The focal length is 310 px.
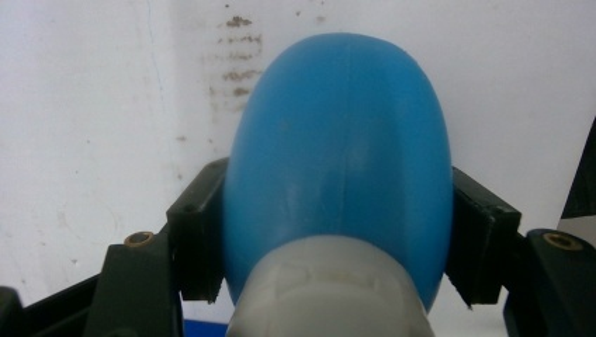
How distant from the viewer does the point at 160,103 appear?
8.89 inches

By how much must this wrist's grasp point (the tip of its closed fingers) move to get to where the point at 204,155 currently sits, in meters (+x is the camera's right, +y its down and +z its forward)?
(-0.082, -0.018, 0.123)

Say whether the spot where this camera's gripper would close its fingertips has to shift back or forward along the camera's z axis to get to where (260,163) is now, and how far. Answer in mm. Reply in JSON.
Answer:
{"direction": "back", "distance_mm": 38}

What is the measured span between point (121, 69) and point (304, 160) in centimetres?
20.9

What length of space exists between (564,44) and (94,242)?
39.1cm

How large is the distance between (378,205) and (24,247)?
0.360 m

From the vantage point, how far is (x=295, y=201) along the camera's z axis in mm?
71

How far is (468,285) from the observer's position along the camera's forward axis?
7.9 centimetres

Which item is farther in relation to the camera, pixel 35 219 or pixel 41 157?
pixel 35 219

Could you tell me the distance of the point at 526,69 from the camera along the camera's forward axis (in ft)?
0.642

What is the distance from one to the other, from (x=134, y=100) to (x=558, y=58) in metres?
0.290

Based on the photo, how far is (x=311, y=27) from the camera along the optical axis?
198mm

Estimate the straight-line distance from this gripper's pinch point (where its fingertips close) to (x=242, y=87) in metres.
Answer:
0.131

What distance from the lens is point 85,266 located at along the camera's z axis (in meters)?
0.288

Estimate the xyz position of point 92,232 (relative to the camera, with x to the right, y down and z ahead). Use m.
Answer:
(-0.186, 0.057, 0.273)

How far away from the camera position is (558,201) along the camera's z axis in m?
0.223

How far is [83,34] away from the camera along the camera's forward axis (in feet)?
0.701

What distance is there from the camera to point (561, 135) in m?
0.208

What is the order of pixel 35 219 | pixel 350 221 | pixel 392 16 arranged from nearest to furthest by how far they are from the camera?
1. pixel 350 221
2. pixel 392 16
3. pixel 35 219

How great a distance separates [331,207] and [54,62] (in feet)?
0.845

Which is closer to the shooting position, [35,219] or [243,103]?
[243,103]

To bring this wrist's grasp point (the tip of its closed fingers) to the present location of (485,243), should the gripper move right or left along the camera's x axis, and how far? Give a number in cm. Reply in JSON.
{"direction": "right", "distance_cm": 3.6}

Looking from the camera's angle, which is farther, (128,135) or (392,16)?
(128,135)

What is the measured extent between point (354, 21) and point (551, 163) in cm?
17.1

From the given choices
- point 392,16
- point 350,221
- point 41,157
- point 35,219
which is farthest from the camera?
point 35,219

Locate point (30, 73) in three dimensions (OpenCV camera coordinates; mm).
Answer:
(-202, -72, 228)

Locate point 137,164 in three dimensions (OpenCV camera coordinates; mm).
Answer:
(-130, -3, 246)
